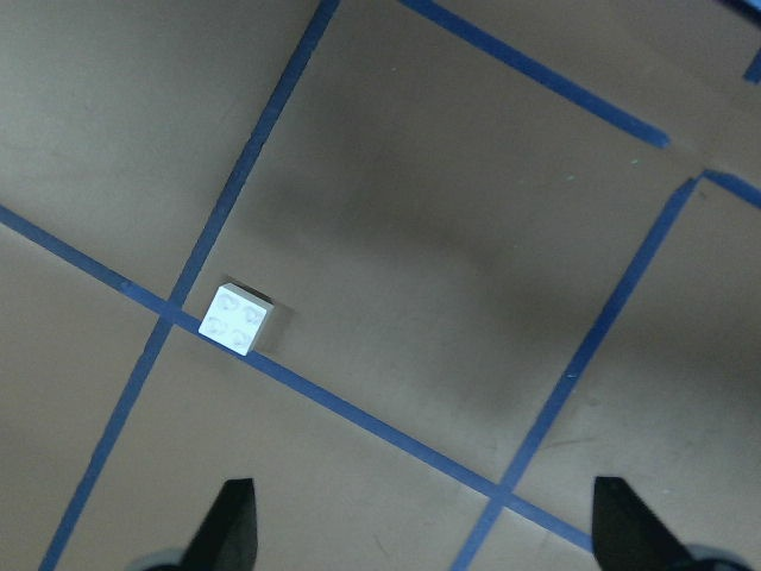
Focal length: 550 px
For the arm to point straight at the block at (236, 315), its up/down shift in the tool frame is 0.8 in up.
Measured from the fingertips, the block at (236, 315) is 8.2 in away.
